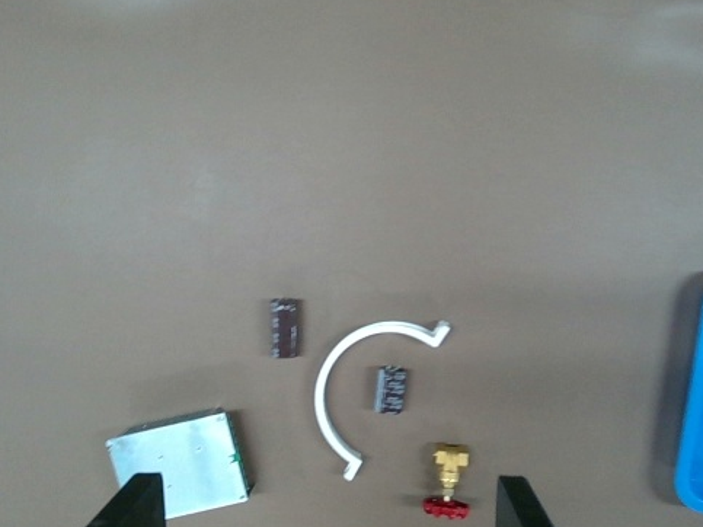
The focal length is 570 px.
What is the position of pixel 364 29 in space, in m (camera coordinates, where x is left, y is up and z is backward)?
(-0.014, 0.246, -0.606)

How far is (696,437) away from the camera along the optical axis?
60.4 centimetres

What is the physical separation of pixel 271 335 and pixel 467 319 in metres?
0.216

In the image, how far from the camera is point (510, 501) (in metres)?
0.132

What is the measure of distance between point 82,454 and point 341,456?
0.958ft

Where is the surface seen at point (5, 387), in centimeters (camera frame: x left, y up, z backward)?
(38.7, -13.9, -62.8)

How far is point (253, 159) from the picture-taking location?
2.014 feet

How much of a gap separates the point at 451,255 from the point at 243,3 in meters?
0.346

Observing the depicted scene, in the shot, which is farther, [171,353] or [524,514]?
[171,353]

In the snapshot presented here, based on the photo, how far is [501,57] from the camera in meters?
0.603

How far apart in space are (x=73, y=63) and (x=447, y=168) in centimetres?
41.4

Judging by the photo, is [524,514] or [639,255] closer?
[524,514]

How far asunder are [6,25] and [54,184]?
0.565 ft

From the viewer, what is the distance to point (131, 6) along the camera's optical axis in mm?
613

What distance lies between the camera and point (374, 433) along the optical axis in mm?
619

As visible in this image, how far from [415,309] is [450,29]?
0.298 metres

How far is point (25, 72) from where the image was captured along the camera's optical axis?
61.8 centimetres

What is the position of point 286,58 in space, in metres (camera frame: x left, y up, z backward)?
(0.069, 0.216, -0.610)

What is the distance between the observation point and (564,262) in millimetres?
607

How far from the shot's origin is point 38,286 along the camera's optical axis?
24.56 inches

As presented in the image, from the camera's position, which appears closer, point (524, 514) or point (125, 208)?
point (524, 514)
